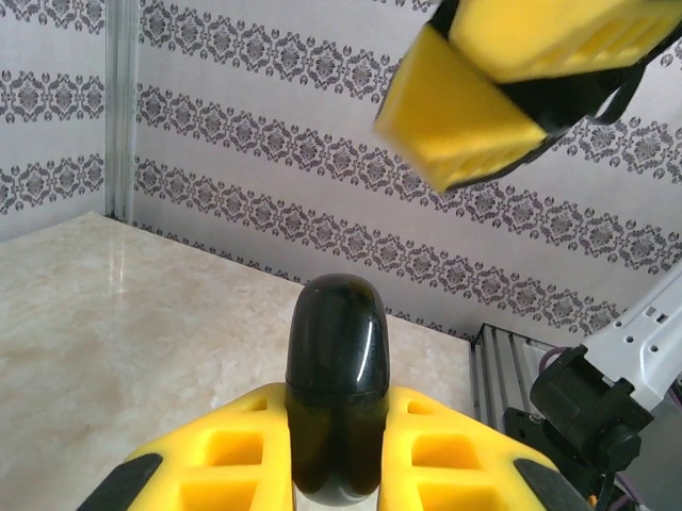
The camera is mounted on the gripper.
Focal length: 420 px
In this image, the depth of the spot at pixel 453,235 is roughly 68.7 centimeters.
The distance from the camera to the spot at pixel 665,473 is 50.2 centimeters.
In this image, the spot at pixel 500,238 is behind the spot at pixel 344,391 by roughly 59.7 centimeters.
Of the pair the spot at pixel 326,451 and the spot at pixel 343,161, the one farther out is the spot at pixel 343,161.
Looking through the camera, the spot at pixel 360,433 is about 7.4 centimeters away.
